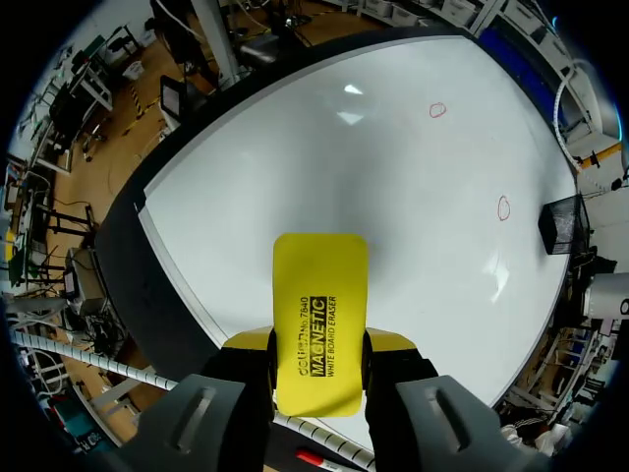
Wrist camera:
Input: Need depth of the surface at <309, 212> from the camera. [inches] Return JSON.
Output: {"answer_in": 7.3}
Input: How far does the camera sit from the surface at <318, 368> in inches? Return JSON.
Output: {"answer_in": 3.4}
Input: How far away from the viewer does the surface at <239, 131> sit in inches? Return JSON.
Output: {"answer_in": 7.6}
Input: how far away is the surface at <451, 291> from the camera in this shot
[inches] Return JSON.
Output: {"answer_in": 7.2}
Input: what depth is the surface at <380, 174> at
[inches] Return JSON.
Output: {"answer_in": 7.5}
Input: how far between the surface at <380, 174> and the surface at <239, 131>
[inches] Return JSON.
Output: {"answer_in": 6.2}
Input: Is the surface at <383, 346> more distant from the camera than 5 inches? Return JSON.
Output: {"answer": false}
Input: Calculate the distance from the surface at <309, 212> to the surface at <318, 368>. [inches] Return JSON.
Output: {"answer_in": 5.2}
